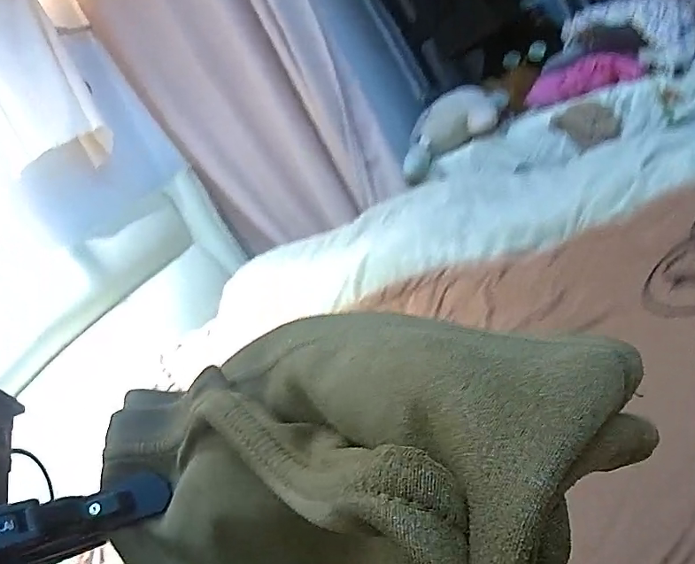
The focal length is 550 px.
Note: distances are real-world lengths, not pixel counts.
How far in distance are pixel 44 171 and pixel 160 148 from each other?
48.6 centimetres

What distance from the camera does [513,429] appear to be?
93 millimetres

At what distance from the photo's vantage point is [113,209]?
1.832 meters

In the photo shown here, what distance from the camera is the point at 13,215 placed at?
1505 mm

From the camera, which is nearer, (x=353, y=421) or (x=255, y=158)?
(x=353, y=421)

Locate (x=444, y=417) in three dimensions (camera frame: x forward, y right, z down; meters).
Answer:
(0.102, 0.018, 0.025)

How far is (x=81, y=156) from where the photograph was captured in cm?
178.0

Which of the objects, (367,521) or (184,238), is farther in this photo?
(184,238)

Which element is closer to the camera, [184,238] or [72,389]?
[72,389]

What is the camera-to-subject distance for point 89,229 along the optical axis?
5.634 feet

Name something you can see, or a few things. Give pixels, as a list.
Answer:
- bed (333,262)
- pale stuffed toy (452,116)
- bright pink garment (585,76)

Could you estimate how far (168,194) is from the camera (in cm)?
203.9

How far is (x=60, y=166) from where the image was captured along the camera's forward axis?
5.567 feet

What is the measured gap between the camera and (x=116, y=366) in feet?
5.064

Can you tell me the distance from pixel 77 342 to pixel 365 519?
1593 millimetres

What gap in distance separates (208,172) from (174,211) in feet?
0.665

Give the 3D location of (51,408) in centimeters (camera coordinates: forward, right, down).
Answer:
(131.7, -78.4, 27.0)

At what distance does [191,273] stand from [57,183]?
57.9cm
